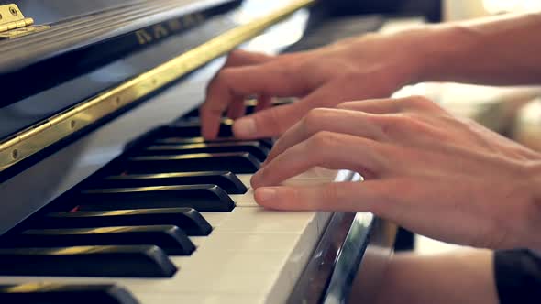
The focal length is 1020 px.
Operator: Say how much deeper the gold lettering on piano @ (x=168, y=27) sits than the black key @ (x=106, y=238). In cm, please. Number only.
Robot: 16.5
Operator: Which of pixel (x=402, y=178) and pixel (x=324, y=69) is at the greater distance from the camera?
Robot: pixel (x=324, y=69)
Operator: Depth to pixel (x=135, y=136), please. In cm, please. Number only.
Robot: 61.8
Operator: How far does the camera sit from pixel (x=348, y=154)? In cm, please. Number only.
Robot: 51.6
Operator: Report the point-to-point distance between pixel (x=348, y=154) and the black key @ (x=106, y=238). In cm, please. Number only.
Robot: 12.7
